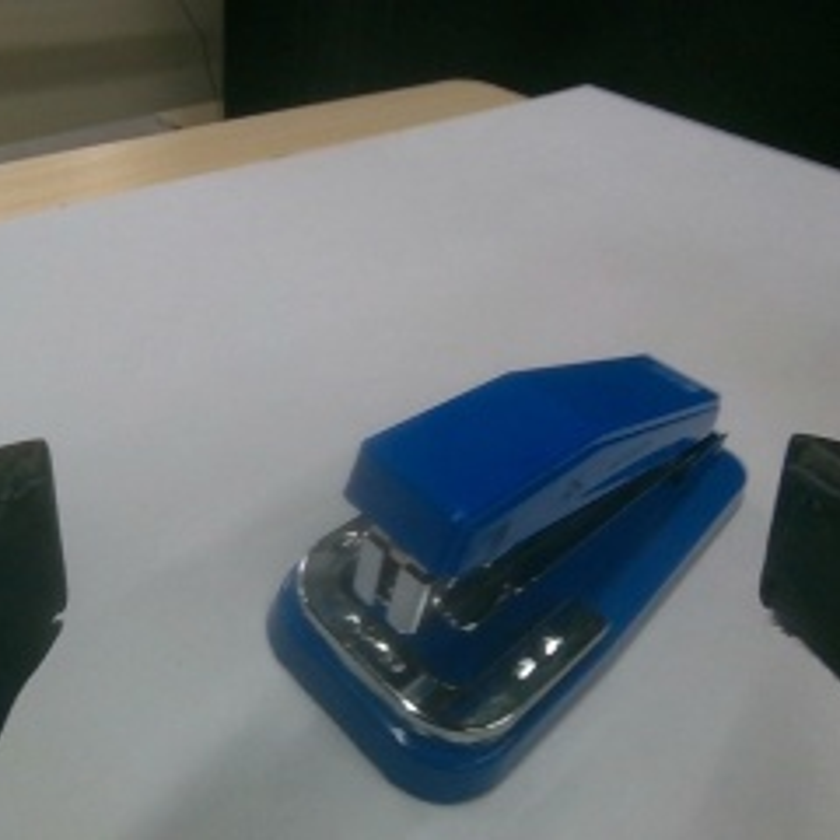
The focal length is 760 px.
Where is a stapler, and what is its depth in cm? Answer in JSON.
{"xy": [544, 495], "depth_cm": 12.8}
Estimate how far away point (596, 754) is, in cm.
14.9
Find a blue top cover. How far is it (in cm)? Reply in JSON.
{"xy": [512, 453], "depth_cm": 13.0}
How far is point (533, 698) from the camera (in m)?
0.141
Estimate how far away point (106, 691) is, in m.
0.148
